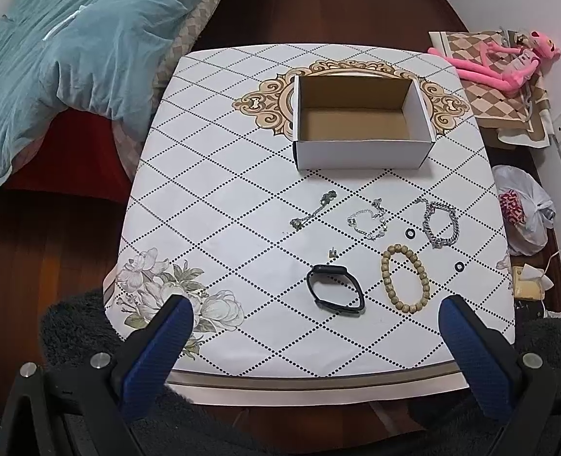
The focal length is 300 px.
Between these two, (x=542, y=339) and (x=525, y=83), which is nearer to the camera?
(x=542, y=339)

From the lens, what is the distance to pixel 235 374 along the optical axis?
0.33 meters

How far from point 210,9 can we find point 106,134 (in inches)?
18.61

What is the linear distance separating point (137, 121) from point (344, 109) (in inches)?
13.96

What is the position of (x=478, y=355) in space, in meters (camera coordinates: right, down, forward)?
(0.061, 0.042, 0.074)

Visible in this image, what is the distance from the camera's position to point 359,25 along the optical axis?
1.16 m

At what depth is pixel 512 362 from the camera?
0.199 ft

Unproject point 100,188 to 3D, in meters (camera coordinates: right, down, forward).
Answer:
(-0.457, -0.092, 0.652)

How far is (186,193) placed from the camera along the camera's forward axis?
417mm

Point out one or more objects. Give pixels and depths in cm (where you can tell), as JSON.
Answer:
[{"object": "cardboard box", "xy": [360, 156], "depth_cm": 37.1}, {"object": "table", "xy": [195, 181], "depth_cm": 42.2}, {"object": "wooden bead bracelet", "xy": [403, 279]}, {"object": "thin silver chains", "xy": [368, 218]}]

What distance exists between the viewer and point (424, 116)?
346mm

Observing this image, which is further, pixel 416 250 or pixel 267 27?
pixel 267 27

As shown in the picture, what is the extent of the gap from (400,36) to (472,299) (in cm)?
131.7

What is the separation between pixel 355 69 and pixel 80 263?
1.04 m

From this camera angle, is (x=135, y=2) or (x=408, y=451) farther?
(x=135, y=2)

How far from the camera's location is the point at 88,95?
0.40m

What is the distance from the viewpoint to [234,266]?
14.78 inches

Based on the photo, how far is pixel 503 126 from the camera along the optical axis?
2.163 feet
